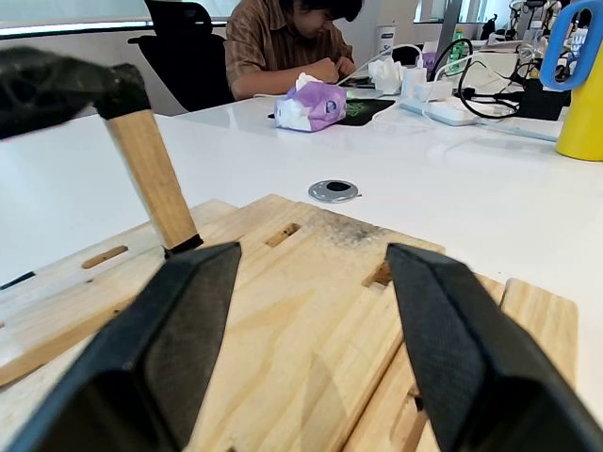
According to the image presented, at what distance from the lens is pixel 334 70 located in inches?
36.12

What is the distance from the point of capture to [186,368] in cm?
6.8

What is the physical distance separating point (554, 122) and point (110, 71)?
70.9 centimetres

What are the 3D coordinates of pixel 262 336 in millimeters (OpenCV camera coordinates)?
(-22, 51, 150)

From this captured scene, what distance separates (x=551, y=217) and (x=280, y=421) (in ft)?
1.016

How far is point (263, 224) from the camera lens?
0.240 meters

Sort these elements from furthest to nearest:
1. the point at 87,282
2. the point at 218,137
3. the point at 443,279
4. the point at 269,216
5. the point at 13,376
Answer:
1. the point at 218,137
2. the point at 269,216
3. the point at 87,282
4. the point at 13,376
5. the point at 443,279

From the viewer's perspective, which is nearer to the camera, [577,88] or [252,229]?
[252,229]

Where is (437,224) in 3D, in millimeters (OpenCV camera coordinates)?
(127, -15, 275)

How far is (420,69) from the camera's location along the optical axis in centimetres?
64.9

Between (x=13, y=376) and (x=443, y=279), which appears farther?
(x=13, y=376)

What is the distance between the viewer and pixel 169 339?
2.39 inches

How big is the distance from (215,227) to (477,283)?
0.209 meters

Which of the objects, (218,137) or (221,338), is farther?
(218,137)

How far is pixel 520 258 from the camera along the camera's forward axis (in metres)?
0.230

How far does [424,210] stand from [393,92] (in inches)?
26.69

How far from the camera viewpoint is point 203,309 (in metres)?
0.075

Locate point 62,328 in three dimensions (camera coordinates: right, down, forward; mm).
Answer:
(-141, 51, 166)

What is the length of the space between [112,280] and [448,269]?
0.212 metres

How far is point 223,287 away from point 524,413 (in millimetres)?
76

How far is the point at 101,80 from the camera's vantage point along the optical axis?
134 mm

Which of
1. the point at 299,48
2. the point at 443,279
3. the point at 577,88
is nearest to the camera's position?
the point at 443,279

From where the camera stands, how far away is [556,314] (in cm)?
15.7
